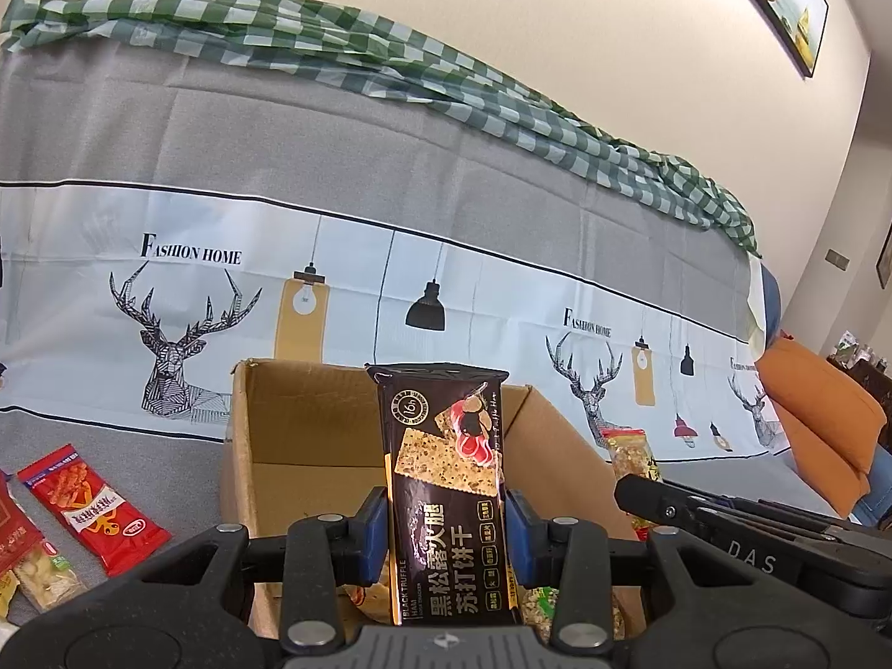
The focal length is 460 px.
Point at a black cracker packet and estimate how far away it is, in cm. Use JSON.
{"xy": [439, 411], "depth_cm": 15.6}
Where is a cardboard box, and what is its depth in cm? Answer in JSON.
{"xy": [301, 445], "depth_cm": 37.9}
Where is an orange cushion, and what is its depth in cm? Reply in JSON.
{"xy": [822, 467], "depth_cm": 88.7}
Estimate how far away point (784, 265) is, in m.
1.416
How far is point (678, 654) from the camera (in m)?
0.052
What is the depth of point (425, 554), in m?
0.134
